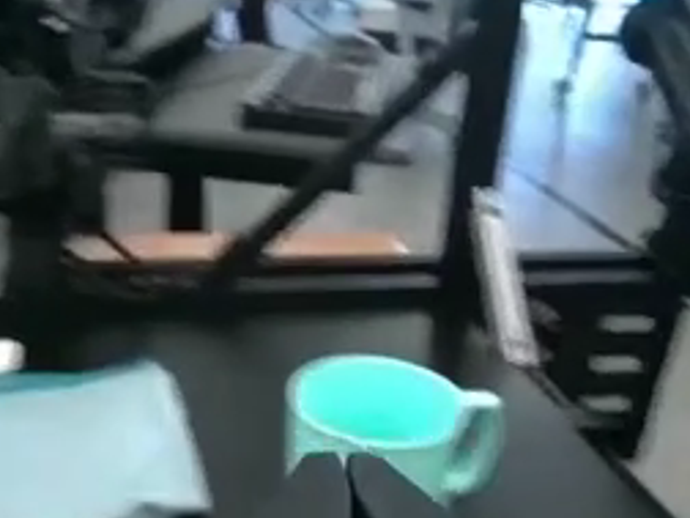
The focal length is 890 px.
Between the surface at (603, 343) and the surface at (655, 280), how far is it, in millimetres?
74 millimetres
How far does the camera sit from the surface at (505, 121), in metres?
0.734 metres
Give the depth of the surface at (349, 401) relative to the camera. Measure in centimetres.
46.6 centimetres
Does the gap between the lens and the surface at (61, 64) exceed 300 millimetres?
yes
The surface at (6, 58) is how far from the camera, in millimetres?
493 millimetres
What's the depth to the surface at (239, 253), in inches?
29.1 inches
